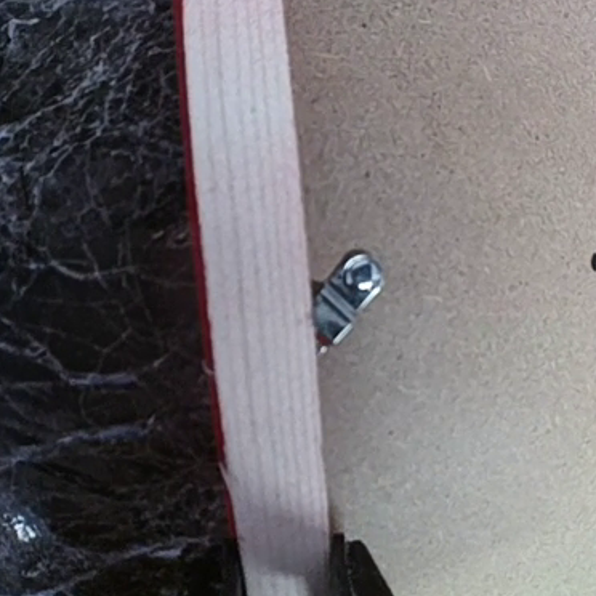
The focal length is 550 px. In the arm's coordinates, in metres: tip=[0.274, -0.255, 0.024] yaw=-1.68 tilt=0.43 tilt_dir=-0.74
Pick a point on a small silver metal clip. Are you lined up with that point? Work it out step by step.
Small silver metal clip: pixel (354, 284)
Where the gripper would land: (287, 565)
Error right in the picture ≈ 0.013 m
Error up in the picture ≈ 0.052 m
Picture right, in the arm's axes = (cos(yaw), sin(yaw)) = (cos(-1.68), sin(-1.68)) = (-0.109, -0.994)
Picture up, in the arm's axes = (-sin(yaw), cos(yaw)) = (0.994, -0.109)
Move = error right · picture right + error up · picture up = 0.013 · (-0.109, -0.994) + 0.052 · (0.994, -0.109) = (0.050, -0.019) m
New position = tip + move = (0.274, -0.255) + (0.050, -0.019) = (0.324, -0.274) m
Distance to move = √(0.050² + (-0.019)²) = 0.053 m
Lined up (within 0.02 m)? 0.053 ≥ 0.02, so no
